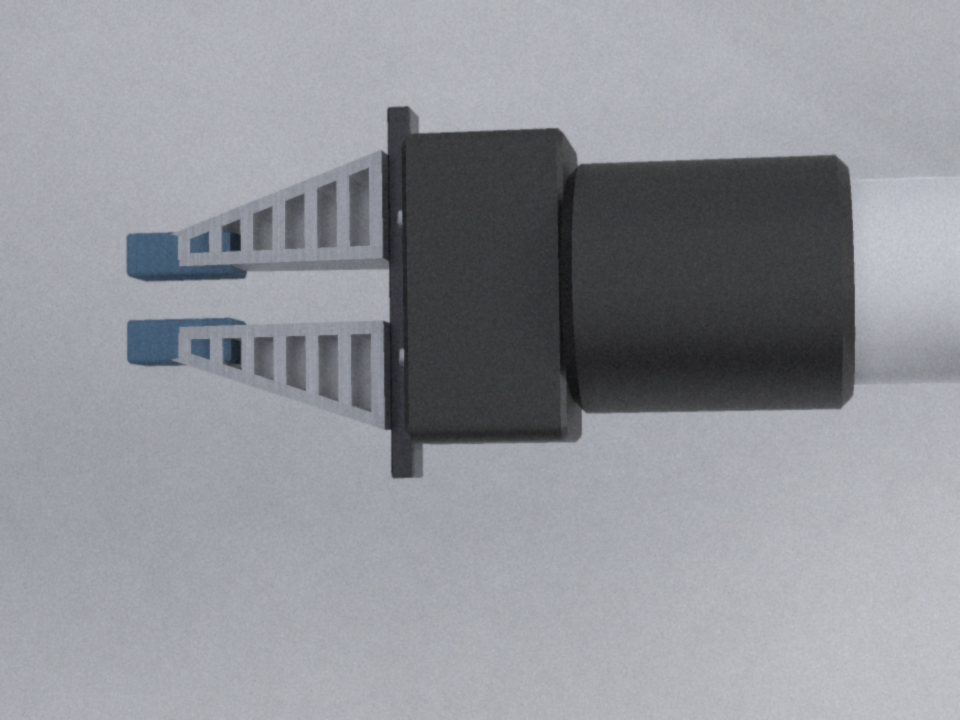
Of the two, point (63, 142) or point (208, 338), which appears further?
point (63, 142)

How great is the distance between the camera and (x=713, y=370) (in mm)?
476

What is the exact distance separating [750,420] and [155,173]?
242mm

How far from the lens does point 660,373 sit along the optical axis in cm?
47.8

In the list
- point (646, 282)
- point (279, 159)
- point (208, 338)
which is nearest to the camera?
point (646, 282)

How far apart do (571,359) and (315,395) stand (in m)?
0.066

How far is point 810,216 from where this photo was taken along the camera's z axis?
0.468 m

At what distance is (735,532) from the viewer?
67.8cm

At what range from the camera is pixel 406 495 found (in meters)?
0.687

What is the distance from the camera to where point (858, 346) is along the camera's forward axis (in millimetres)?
475

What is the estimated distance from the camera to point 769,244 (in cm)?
46.7

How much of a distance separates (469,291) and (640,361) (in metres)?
0.045

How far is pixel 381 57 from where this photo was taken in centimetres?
78.5

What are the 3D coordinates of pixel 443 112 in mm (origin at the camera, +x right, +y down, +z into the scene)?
(-14, -95, 770)

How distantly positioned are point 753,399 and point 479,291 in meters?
0.071

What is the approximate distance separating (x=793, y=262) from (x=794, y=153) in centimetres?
30.1

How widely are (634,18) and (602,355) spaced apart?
34.5cm

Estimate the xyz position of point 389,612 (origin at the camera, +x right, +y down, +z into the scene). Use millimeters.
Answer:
(-30, 84, 665)

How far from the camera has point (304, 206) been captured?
502 mm

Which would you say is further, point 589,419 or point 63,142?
point 63,142

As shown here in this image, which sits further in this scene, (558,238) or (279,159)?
(279,159)

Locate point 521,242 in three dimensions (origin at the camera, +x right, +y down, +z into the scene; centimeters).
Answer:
(1.0, -2.8, 48.5)

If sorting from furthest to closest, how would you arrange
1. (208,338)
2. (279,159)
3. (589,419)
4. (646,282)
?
(279,159)
(589,419)
(208,338)
(646,282)
